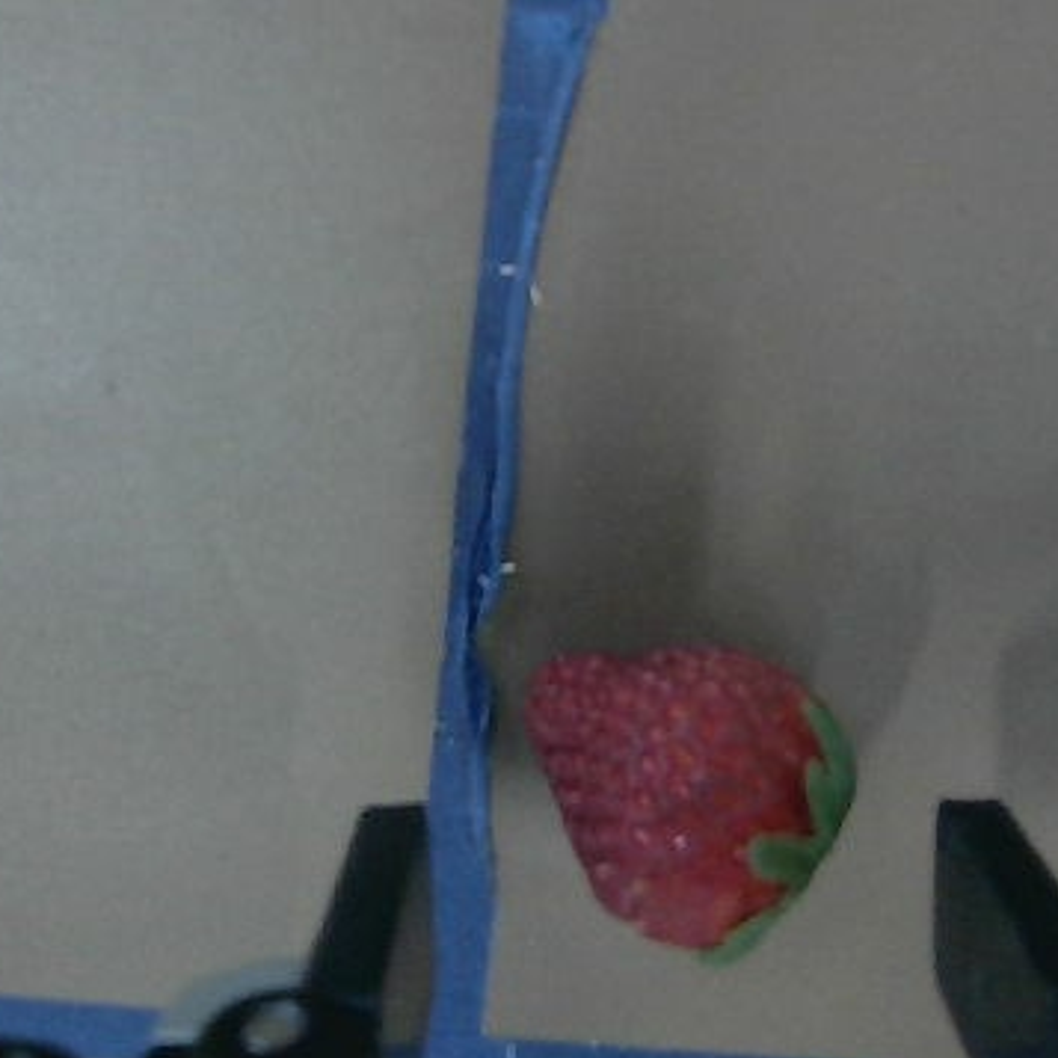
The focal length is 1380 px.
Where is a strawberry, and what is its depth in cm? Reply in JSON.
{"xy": [700, 774], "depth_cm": 13.9}
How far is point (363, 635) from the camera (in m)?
0.162
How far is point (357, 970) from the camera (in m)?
0.120
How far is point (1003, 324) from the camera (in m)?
0.148
